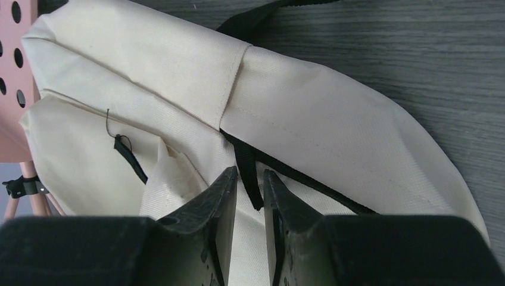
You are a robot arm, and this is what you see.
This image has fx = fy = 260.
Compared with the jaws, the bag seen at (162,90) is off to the left.
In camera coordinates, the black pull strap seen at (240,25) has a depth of 171 millimetres.
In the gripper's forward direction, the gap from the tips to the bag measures 47 millimetres.
